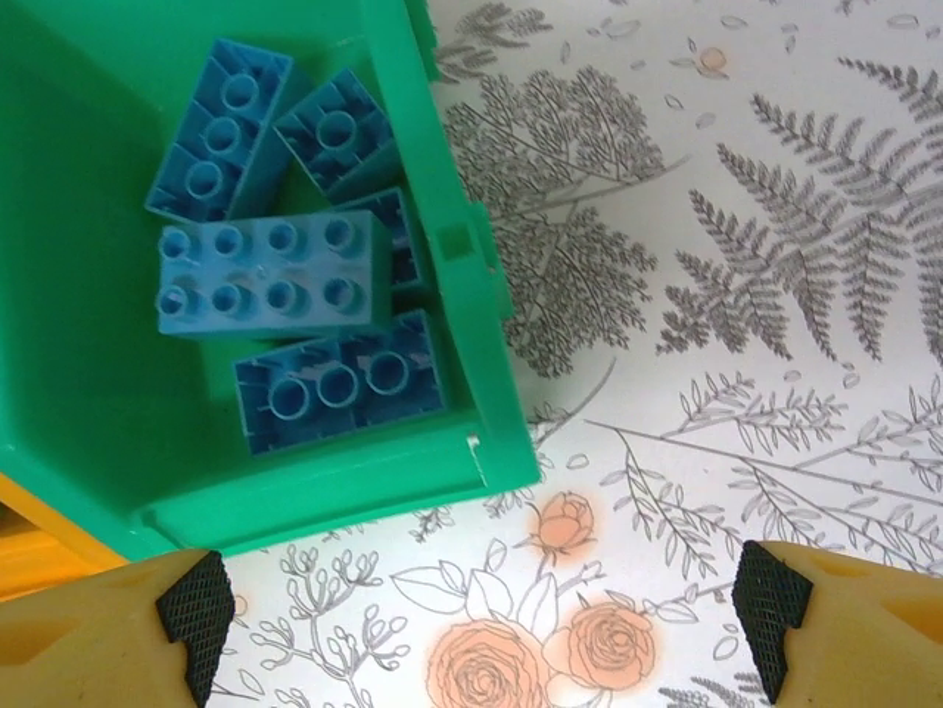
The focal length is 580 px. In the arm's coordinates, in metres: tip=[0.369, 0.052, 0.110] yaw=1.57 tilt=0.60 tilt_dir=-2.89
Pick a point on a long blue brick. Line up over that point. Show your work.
Long blue brick: at (310, 273)
Spot straight below the gripper: (531, 504)
Gap right in the picture: about -0.053 m
Gap up in the picture: about 0.067 m
Picture right, in the arm's axes = (cos(yaw), sin(yaw)) = (cos(1.57), sin(1.57)) = (0.001, 1.000)
Picture up, in the arm's axes = (-sin(yaw), cos(yaw)) = (-1.000, 0.001)
Move = gap right * picture right + gap up * picture up = -0.053 * (0.001, 1.000) + 0.067 * (-1.000, 0.001) = (-0.067, -0.053) m
Goal = tip + move = (0.369, 0.052) + (-0.067, -0.053) = (0.302, -0.001) m
Length of the move = sqrt((-0.067)^2 + (-0.053)^2) = 0.085 m
Lined up before moving (within 0.02 m)? 0.085 >= 0.02, so no
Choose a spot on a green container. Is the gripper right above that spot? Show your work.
Green container: at (120, 413)
Spot straight below the gripper: (531, 504)
Gap right in the picture: about -0.110 m
Gap up in the picture: about 0.030 m
Picture right, in the arm's axes = (cos(yaw), sin(yaw)) = (cos(1.57), sin(1.57)) = (0.001, 1.000)
Picture up, in the arm's axes = (-sin(yaw), cos(yaw)) = (-1.000, 0.001)
Move = gap right * picture right + gap up * picture up = -0.110 * (0.001, 1.000) + 0.030 * (-1.000, 0.001) = (-0.030, -0.110) m
Goal = tip + move = (0.369, 0.052) + (-0.030, -0.110) = (0.339, -0.058) m
Length of the move = sqrt((-0.030)^2 + (-0.110)^2) = 0.114 m
Lined up (within 0.02 m)? 0.114 >= 0.02, so no
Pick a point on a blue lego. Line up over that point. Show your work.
Blue lego: at (227, 161)
Spot straight below the gripper: (531, 504)
Gap right in the picture: about -0.095 m
Gap up in the picture: about 0.115 m
Picture right, in the arm's axes = (cos(yaw), sin(yaw)) = (cos(1.57), sin(1.57)) = (0.001, 1.000)
Picture up, in the arm's axes = (-sin(yaw), cos(yaw)) = (-1.000, 0.001)
Move = gap right * picture right + gap up * picture up = -0.095 * (0.001, 1.000) + 0.115 * (-1.000, 0.001) = (-0.115, -0.095) m
Goal = tip + move = (0.369, 0.052) + (-0.115, -0.095) = (0.254, -0.043) m
Length of the move = sqrt((-0.115)^2 + (-0.095)^2) = 0.149 m
Lined up before moving (within 0.02 m)? 0.149 >= 0.02, so no
